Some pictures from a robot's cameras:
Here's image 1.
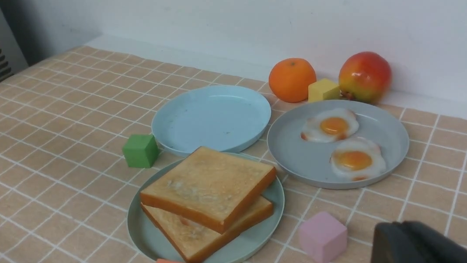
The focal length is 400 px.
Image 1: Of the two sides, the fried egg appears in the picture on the right.
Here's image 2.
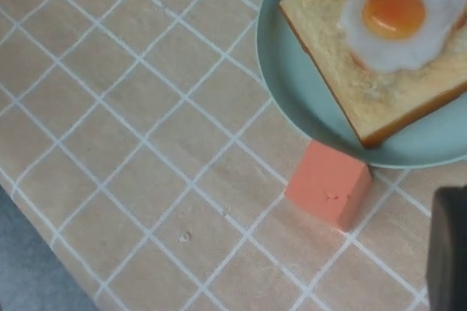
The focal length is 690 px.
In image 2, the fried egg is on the right.
